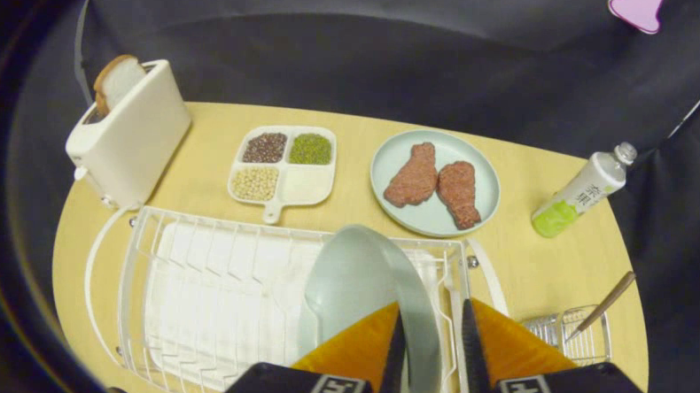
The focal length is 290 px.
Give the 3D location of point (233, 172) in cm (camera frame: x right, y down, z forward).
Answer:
(-19.3, -4.3, 43.5)

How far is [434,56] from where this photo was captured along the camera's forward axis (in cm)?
46.6

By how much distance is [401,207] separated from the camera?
0.39 m

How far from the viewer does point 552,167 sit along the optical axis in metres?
0.46

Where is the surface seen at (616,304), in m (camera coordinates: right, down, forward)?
(0.414, 0.219, 0.279)

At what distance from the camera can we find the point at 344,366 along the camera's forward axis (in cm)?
8.7

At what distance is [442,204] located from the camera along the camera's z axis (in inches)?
15.76

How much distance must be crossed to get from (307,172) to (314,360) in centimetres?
35.4

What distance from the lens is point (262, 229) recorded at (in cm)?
35.6

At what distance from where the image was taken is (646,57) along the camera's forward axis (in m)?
0.29

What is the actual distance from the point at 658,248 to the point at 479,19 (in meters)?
0.91

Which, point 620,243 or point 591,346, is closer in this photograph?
point 591,346

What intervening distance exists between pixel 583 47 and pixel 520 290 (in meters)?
0.56

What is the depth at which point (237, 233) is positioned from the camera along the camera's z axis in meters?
0.36

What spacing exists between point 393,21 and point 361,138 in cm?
25.6

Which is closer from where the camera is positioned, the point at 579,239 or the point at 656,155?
the point at 579,239

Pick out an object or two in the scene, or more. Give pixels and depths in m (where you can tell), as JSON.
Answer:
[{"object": "toaster", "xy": [128, 133]}, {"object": "dish rack", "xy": [217, 300], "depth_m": 0.306}, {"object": "plate", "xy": [359, 291]}, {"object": "basket", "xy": [571, 335], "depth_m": 0.254}, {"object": "bottle", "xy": [585, 194], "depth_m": 0.274}, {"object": "tray", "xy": [283, 166], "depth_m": 0.426}]
